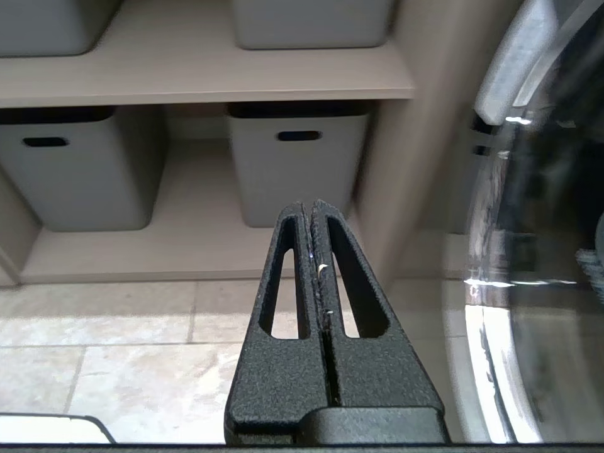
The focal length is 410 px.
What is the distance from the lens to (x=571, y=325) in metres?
0.294

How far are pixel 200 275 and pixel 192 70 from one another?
1.405ft

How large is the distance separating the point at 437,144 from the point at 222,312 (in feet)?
1.689

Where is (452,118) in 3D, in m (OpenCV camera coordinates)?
(0.189, -0.137, 0.529)

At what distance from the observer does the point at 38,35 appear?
0.558m

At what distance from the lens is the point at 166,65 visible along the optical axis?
0.587 m

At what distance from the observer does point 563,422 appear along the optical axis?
302mm

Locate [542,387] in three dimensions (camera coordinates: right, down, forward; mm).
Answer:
(185, 124, 323)

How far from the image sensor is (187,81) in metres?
0.560

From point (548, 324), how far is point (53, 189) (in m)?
0.820

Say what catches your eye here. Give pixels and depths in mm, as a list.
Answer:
- washer door (562,220): 299 mm

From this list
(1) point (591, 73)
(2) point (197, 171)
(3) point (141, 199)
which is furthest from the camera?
(2) point (197, 171)

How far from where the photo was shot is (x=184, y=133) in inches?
42.91

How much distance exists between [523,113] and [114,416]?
28.59 inches

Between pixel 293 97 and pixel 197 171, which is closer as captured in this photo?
pixel 293 97

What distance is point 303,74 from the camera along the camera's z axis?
0.577 metres

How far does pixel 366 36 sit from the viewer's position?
613 mm

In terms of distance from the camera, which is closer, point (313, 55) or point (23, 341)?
point (313, 55)
